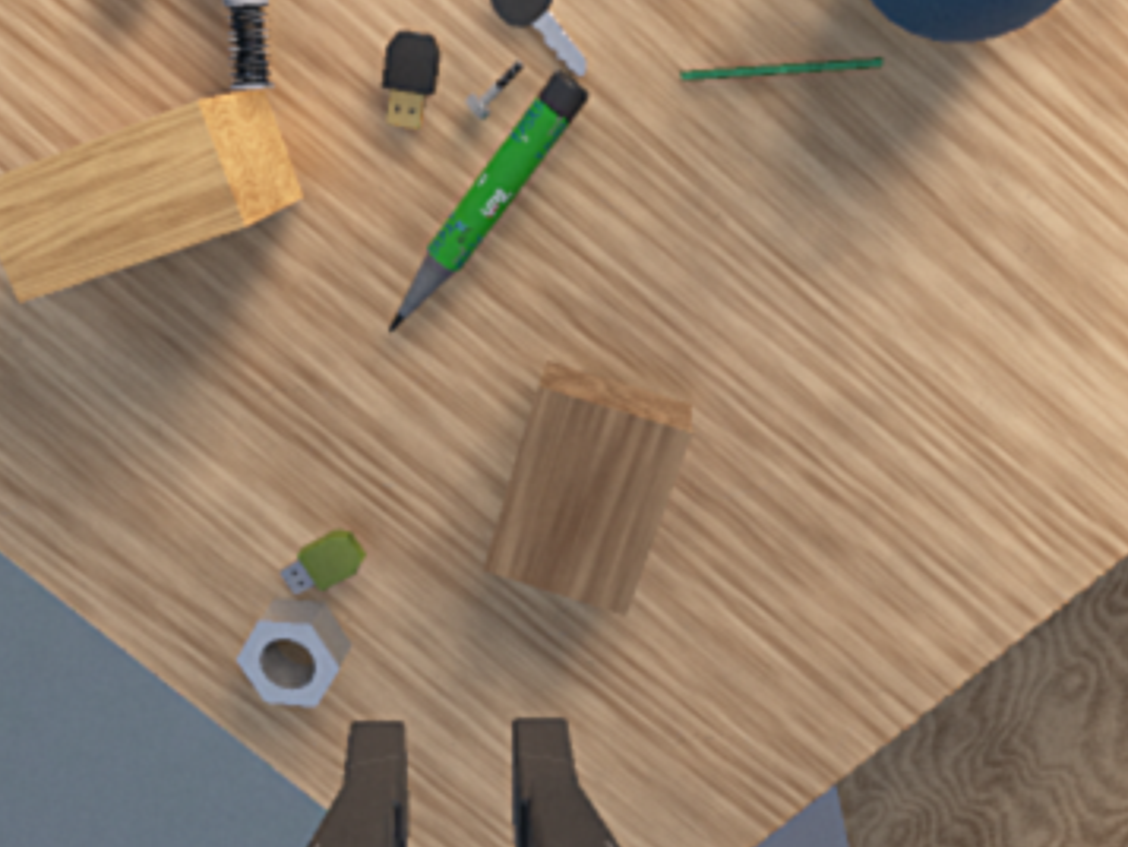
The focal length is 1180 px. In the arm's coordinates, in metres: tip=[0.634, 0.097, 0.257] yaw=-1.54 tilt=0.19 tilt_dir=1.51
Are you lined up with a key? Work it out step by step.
Key: pixel (532, 7)
Where the gripper would land: (599, 278)
Error right in the picture ≈ -0.024 m
Error up in the picture ≈ 0.093 m
Picture right, in the arm's axes = (cos(yaw), sin(yaw)) = (cos(-1.54), sin(-1.54)) = (0.031, -1.000)
Picture up, in the arm's axes = (-sin(yaw), cos(yaw)) = (1.000, 0.031)
Move = error right · picture right + error up · picture up = -0.024 · (0.031, -1.000) + 0.093 · (1.000, 0.031) = (0.092, 0.027) m
Target = tip + move = (0.634, 0.097) + (0.092, 0.027) = (0.726, 0.124) m
Distance to move = √(0.092² + 0.027²) = 0.096 m
Lined up (within 0.02 m)? 0.096 ≥ 0.02, so no
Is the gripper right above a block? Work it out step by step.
Block: pixel (589, 488)
Where the gripper would land: (599, 278)
Error right in the picture ≈ 0.000 m
Error up in the picture ≈ -0.068 m
Picture right, in the arm's axes = (cos(yaw), sin(yaw)) = (cos(-1.54), sin(-1.54)) = (0.031, -1.000)
Picture up, in the arm's axes = (-sin(yaw), cos(yaw)) = (1.000, 0.031)
Move = error right · picture right + error up · picture up = 0.000 · (0.031, -1.000) + (-0.068) · (1.000, 0.031) = (-0.068, -0.002) m
Target = tip + move = (0.634, 0.097) + (-0.068, -0.002) = (0.566, 0.095) m
Distance to move = √((-0.068)² + (-0.002)²) = 0.068 m
Lined up (within 0.02 m)? 0.068 ≥ 0.02, so no
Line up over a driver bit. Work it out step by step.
Driver bit: pixel (782, 67)
Where the gripper would land: (599, 278)
Error right in the picture ≈ 0.058 m
Error up in the picture ≈ 0.072 m
Picture right, in the arm's axes = (cos(yaw), sin(yaw)) = (cos(-1.54), sin(-1.54)) = (0.031, -1.000)
Picture up, in the arm's axes = (-sin(yaw), cos(yaw)) = (1.000, 0.031)
Move = error right · picture right + error up · picture up = 0.058 · (0.031, -1.000) + 0.072 · (1.000, 0.031) = (0.074, -0.056) m
Target = tip + move = (0.634, 0.097) + (0.074, -0.056) = (0.708, 0.041) m
Distance to move = √(0.074² + (-0.056)²) = 0.093 m
Lined up before the move (within 0.02 m)? 0.093 ≥ 0.02, so no
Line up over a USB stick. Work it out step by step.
USB stick: pixel (409, 77)
Where the gripper would land: (599, 278)
Error right in the picture ≈ -0.066 m
Error up in the picture ≈ 0.072 m
Picture right, in the arm's axes = (cos(yaw), sin(yaw)) = (cos(-1.54), sin(-1.54)) = (0.031, -1.000)
Picture up, in the arm's axes = (-sin(yaw), cos(yaw)) = (1.000, 0.031)
Move = error right · picture right + error up · picture up = -0.066 · (0.031, -1.000) + 0.072 · (1.000, 0.031) = (0.070, 0.068) m
Target = tip + move = (0.634, 0.097) + (0.070, 0.068) = (0.704, 0.165) m
Distance to move = √(0.070² + 0.068²) = 0.098 m
Lined up before the move (within 0.02 m)? 0.098 ≥ 0.02, so no
